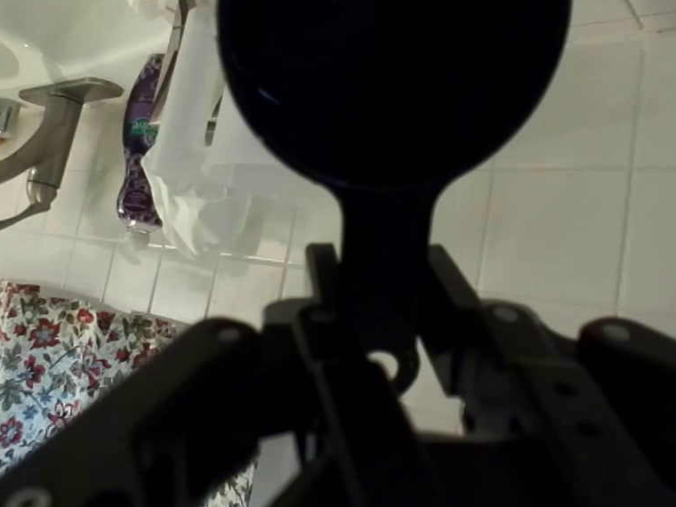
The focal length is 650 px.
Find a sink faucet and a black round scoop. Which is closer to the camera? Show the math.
Sink faucet: pixel (41, 156), depth ≈ 94.6 cm
Black round scoop: pixel (392, 10), depth ≈ 14.6 cm
Comparison: 14.6 < 94.6
Answer: black round scoop
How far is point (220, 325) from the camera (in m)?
0.120
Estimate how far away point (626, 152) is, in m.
0.522
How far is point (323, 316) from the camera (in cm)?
12.6
